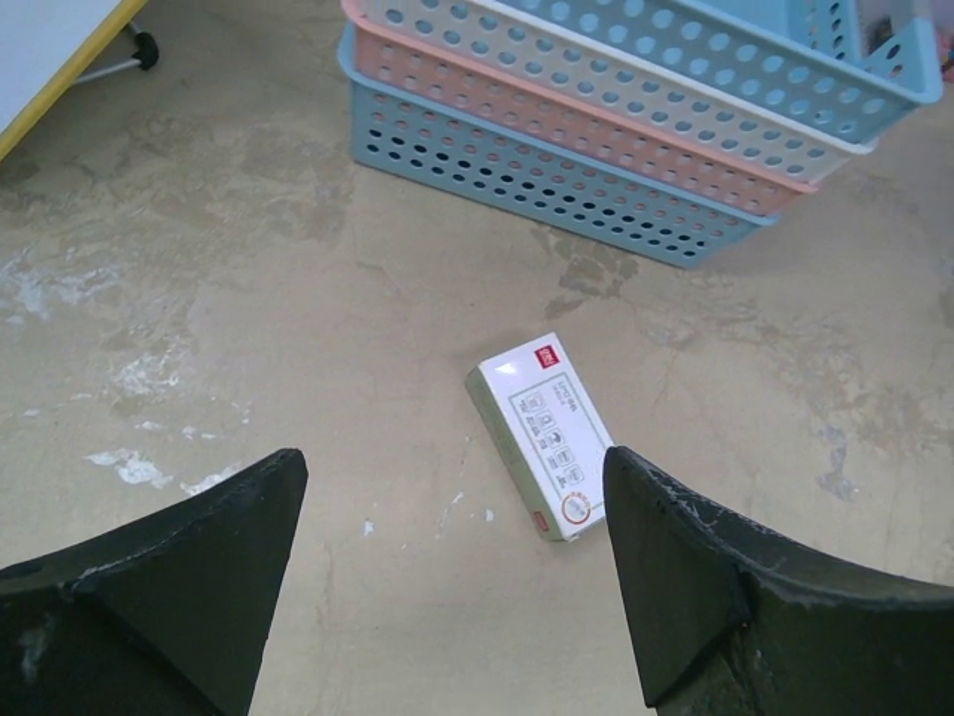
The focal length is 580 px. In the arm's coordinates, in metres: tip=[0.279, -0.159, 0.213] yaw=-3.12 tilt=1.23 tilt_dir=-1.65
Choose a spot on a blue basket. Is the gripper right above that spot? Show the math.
Blue basket: at (406, 134)
Where the gripper would land: (372, 534)
Gap right in the image ≈ -0.002 m
Gap up in the image ≈ 0.234 m
Image right, in the arm's axes = (cos(yaw), sin(yaw)) = (cos(-3.12), sin(-3.12)) = (-1.000, -0.022)
Image up, in the arm's axes = (-sin(yaw), cos(yaw)) = (0.022, -1.000)
Move = gap right × image right + gap up × image up = -0.002 × (-1.000, -0.022) + 0.234 × (0.022, -1.000) = (0.007, -0.234) m
Goal = tip + move = (0.279, -0.159) + (0.007, -0.234) = (0.286, -0.393) m
Length of the move = √(0.007² + (-0.234)²) = 0.234 m
Lined up (within 0.02 m)? 0.234 ≥ 0.02, so no
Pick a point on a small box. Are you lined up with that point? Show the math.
Small box: at (541, 418)
Where the gripper would land: (372, 534)
Gap right in the image ≈ 0.089 m
Gap up in the image ≈ 0.064 m
Image right, in the arm's axes = (cos(yaw), sin(yaw)) = (cos(-3.12), sin(-3.12)) = (-1.000, -0.022)
Image up, in the arm's axes = (-sin(yaw), cos(yaw)) = (0.022, -1.000)
Move = gap right × image right + gap up × image up = 0.089 × (-1.000, -0.022) + 0.064 × (0.022, -1.000) = (-0.088, -0.066) m
Goal = tip + move = (0.279, -0.159) + (-0.088, -0.066) = (0.191, -0.225) m
Length of the move = √((-0.088)² + (-0.066)²) = 0.110 m
Lined up (within 0.02 m)? 0.110 ≥ 0.02, so no
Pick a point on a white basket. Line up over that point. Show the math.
White basket: at (482, 30)
Where the gripper would land: (372, 534)
Gap right in the image ≈ 0.022 m
Gap up in the image ≈ 0.225 m
Image right, in the arm's axes = (cos(yaw), sin(yaw)) = (cos(-3.12), sin(-3.12)) = (-1.000, -0.022)
Image up, in the arm's axes = (-sin(yaw), cos(yaw)) = (0.022, -1.000)
Move = gap right × image right + gap up × image up = 0.022 × (-1.000, -0.022) + 0.225 × (0.022, -1.000) = (-0.017, -0.225) m
Goal = tip + move = (0.279, -0.159) + (-0.017, -0.225) = (0.262, -0.384) m
Length of the move = √((-0.017)² + (-0.225)²) = 0.226 m
Lined up before the move (within 0.02 m)? 0.226 ≥ 0.02, so no
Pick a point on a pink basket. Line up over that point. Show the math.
Pink basket: at (392, 58)
Where the gripper would land: (372, 534)
Gap right in the image ≈ -0.018 m (measured parallel to the ground, though from here the point appears right of the landing spot)
Gap up in the image ≈ 0.232 m
Image right, in the arm's axes = (cos(yaw), sin(yaw)) = (cos(-3.12), sin(-3.12)) = (-1.000, -0.022)
Image up, in the arm's axes = (-sin(yaw), cos(yaw)) = (0.022, -1.000)
Move = gap right × image right + gap up × image up = -0.018 × (-1.000, -0.022) + 0.232 × (0.022, -1.000) = (0.023, -0.232) m
Goal = tip + move = (0.279, -0.159) + (0.023, -0.232) = (0.302, -0.391) m
Length of the move = √(0.023² + (-0.232)²) = 0.233 m
Lined up before the move (within 0.02 m)? 0.233 ≥ 0.02, so no
